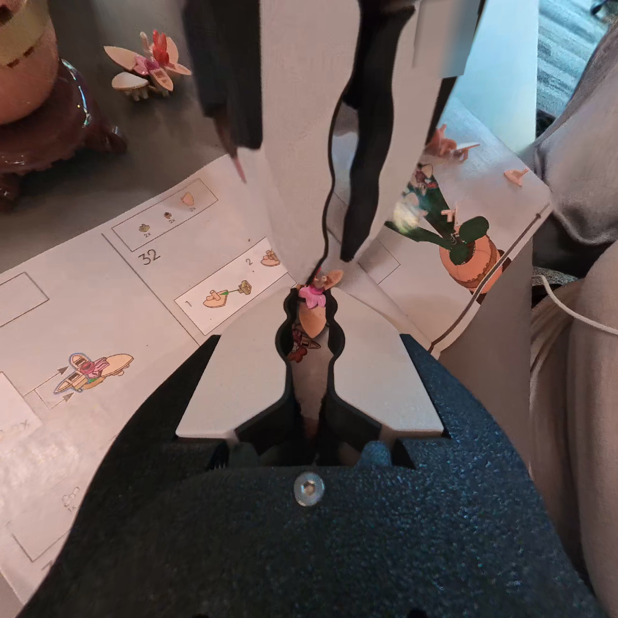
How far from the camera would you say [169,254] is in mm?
139

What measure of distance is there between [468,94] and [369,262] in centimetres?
21.2

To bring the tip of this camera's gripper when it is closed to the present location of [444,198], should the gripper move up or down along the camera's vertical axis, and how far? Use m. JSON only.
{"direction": "up", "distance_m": 0.074}

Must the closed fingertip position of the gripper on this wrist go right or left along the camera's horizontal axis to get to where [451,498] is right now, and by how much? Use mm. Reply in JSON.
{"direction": "right", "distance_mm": 26}

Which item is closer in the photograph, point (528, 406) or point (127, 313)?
point (127, 313)

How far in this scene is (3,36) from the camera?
8.5cm

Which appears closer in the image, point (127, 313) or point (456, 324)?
point (127, 313)

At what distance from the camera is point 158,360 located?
0.12m

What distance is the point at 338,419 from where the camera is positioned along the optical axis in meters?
0.07

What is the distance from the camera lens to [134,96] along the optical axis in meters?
0.16

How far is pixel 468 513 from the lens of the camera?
46 millimetres

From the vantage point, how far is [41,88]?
10.6cm

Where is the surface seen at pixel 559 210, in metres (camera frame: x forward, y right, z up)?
(0.215, 0.208, 0.081)

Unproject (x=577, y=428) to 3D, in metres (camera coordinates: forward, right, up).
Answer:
(0.147, 0.152, -0.068)

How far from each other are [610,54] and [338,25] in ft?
0.83

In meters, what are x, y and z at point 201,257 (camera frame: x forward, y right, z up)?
(0.142, -0.059, 0.028)

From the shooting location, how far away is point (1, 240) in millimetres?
123

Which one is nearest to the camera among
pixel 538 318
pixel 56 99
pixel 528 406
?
pixel 56 99

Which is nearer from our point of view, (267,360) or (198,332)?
(267,360)

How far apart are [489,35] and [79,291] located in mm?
439

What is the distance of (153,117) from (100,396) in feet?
0.54

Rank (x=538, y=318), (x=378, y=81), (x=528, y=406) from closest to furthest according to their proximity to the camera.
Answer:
(x=378, y=81) → (x=528, y=406) → (x=538, y=318)

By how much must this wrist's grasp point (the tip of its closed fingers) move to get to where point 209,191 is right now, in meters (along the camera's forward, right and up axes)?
(0.010, -0.059, 0.061)

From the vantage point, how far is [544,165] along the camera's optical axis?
22.6 centimetres

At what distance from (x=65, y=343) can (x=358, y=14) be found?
0.527ft

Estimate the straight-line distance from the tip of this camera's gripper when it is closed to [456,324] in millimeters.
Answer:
99

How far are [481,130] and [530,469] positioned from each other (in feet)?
0.87
